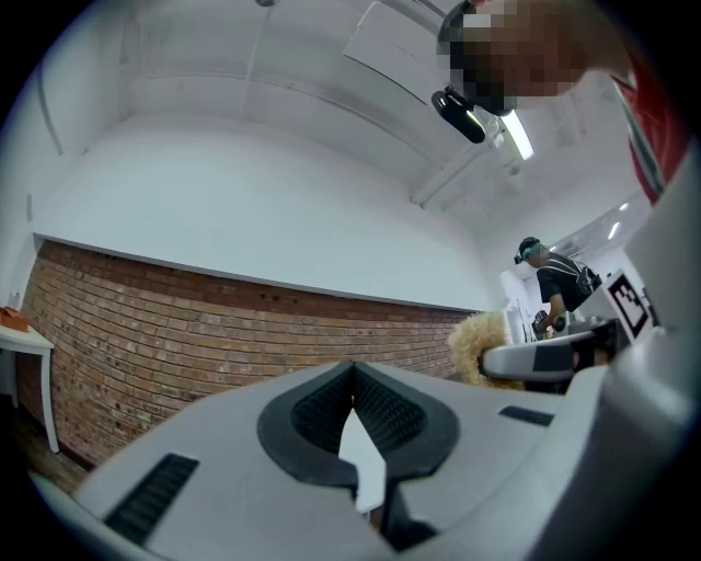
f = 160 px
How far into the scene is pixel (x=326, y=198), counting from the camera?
50.1 inches
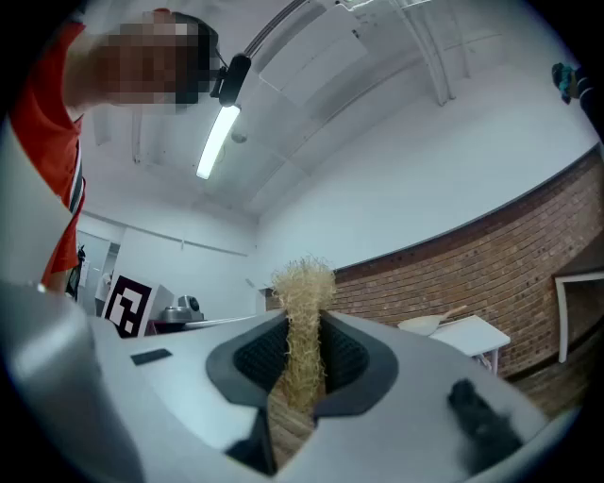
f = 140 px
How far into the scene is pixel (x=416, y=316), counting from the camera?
38.5 inches
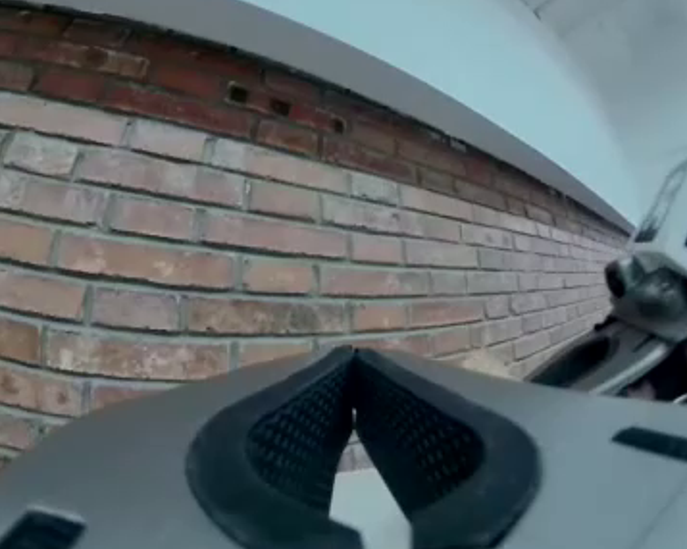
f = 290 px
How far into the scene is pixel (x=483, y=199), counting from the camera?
29.0 inches
